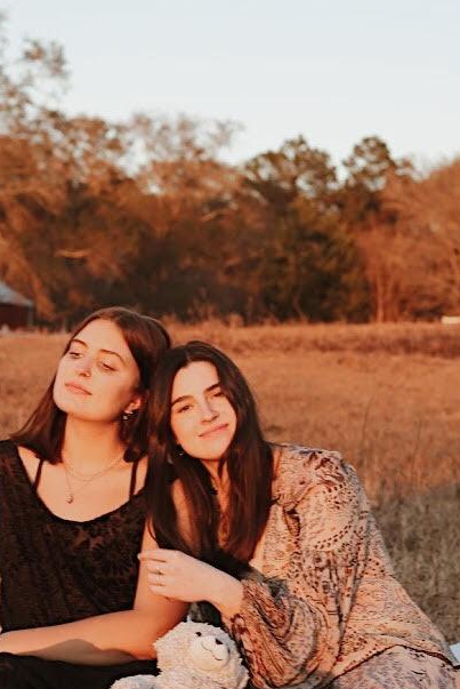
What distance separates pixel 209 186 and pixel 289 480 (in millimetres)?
45061

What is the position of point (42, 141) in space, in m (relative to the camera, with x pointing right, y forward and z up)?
(-5.30, 35.63, 5.75)

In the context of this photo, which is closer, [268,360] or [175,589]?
[175,589]

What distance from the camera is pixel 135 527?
392 centimetres

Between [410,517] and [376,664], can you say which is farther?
[410,517]

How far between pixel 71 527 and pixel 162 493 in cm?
35

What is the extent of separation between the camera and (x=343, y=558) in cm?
380

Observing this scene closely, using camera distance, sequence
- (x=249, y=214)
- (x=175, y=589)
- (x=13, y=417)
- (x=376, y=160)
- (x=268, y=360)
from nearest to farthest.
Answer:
(x=175, y=589)
(x=13, y=417)
(x=268, y=360)
(x=249, y=214)
(x=376, y=160)

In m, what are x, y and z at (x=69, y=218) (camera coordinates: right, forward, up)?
(-5.18, 40.54, 4.05)

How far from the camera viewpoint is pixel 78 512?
4.01m

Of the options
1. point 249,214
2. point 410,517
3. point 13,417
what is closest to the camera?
point 410,517

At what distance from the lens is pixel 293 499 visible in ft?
12.7

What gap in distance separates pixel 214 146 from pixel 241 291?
672 centimetres

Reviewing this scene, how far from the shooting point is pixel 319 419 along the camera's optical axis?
1194 cm

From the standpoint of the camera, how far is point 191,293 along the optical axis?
1765 inches

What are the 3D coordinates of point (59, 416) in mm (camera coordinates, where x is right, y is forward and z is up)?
(-561, 4134, -237)

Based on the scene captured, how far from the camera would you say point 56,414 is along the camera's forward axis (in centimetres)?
413

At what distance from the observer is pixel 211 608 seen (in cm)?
386

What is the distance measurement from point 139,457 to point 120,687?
84cm

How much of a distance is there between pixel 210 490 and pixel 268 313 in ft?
130

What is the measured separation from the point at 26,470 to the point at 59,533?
26 cm

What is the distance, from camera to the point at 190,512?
3845mm

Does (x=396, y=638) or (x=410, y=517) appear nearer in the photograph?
(x=396, y=638)
